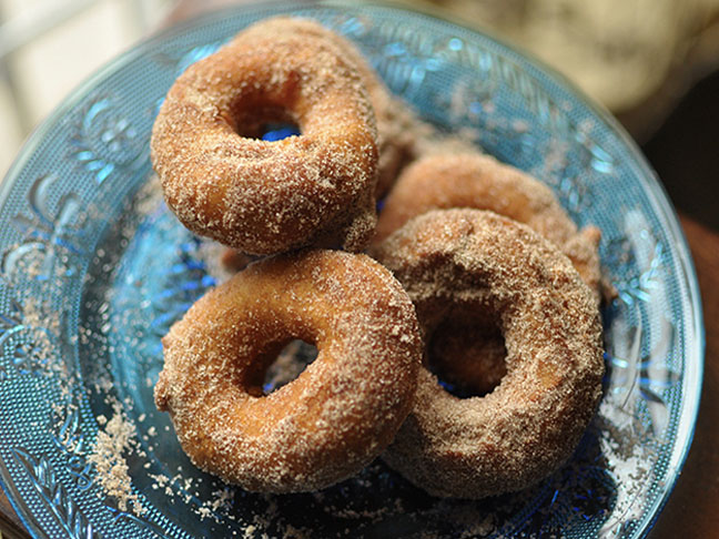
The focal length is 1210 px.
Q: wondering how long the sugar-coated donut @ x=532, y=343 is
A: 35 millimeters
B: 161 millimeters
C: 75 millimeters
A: C
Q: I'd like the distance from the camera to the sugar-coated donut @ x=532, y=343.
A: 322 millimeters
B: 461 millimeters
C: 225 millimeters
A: A
